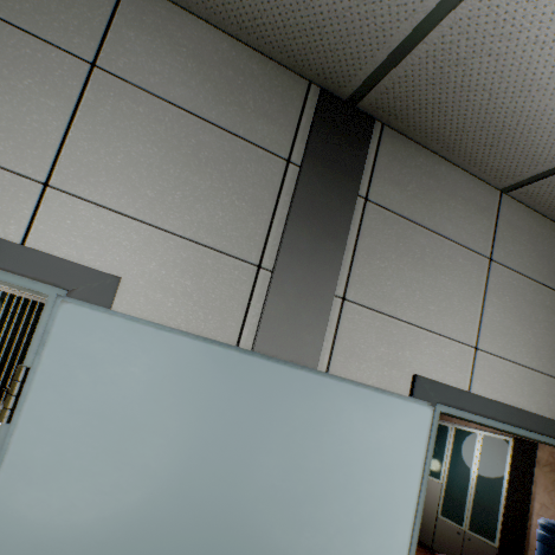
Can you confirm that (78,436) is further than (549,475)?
No

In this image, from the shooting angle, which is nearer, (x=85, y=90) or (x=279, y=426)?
(x=279, y=426)

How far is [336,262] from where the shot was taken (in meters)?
1.69

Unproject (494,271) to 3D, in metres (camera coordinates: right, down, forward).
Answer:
(1.14, -0.02, 2.11)

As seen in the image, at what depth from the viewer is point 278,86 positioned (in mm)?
1740

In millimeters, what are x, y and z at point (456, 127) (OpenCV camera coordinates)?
(794, -660, 1851)

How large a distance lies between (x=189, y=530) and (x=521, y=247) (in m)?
2.19

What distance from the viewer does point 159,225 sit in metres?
1.42

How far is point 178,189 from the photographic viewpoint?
1.47 metres

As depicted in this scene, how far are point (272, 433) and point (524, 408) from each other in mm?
1543

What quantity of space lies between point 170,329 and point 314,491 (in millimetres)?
773

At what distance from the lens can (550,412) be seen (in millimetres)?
2132

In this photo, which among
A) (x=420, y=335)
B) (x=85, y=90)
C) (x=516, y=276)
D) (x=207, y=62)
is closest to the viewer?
(x=85, y=90)

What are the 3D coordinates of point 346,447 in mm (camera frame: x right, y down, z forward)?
(252, 637, 1366)

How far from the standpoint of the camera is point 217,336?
1433 mm

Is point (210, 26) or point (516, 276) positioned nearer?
point (210, 26)

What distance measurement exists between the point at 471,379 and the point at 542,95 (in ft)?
4.09

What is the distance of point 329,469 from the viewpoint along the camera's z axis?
133cm

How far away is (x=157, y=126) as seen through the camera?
4.87 ft

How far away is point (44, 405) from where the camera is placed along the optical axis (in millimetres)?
1071

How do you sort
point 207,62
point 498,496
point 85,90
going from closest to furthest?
1. point 85,90
2. point 207,62
3. point 498,496

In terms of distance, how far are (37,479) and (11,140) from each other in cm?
110

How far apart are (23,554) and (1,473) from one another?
0.79 feet
